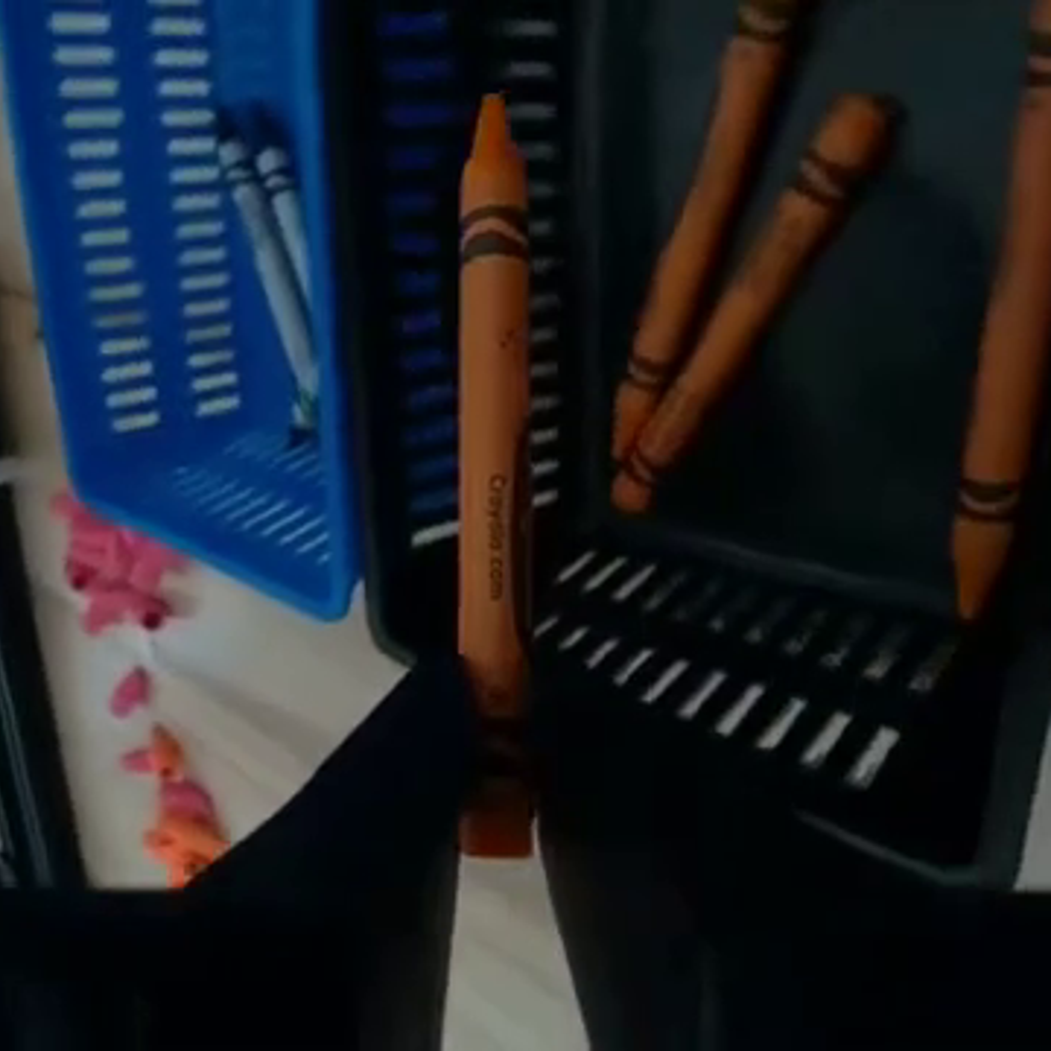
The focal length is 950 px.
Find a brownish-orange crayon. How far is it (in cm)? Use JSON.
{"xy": [491, 439], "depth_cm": 10.7}
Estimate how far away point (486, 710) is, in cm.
9.8
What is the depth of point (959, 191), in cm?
13.9
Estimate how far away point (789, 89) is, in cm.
15.1
